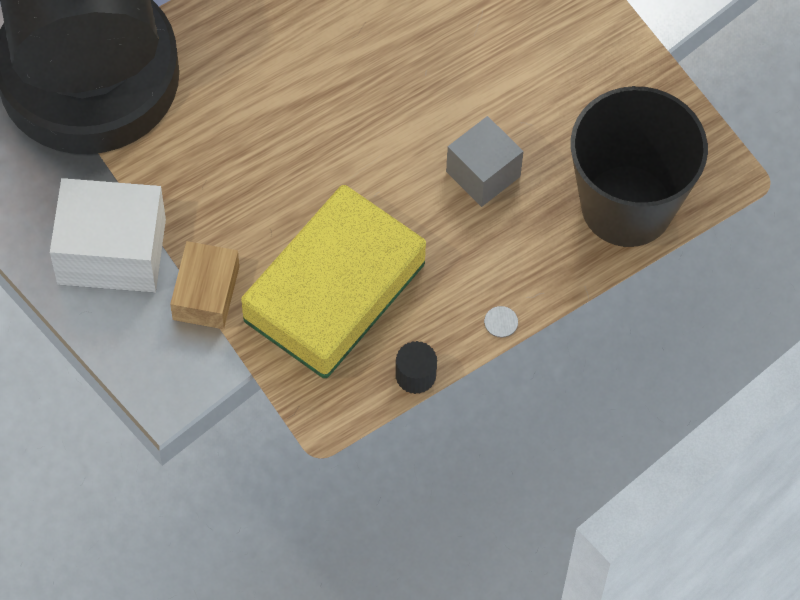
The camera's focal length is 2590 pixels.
Roughly how far is the spot at (280, 223) from the cap at (416, 367) in the actual scene?
[A] 0.15 meters [B] 0.07 meters [C] 0.30 meters [D] 0.60 meters
Answer: [A]
Find the depth of the coin at (501, 321).
[A] 3.52 meters [B] 1.71 meters [C] 0.83 meters [D] 7.24 meters
Answer: [B]
Find the depth of the cup at (636, 162).
[A] 2.61 meters [B] 1.76 meters
Answer: [B]
Quick check: how far is the cup at (636, 162) from the block at (108, 235)?
[A] 0.20 meters [B] 0.36 meters
Answer: [B]
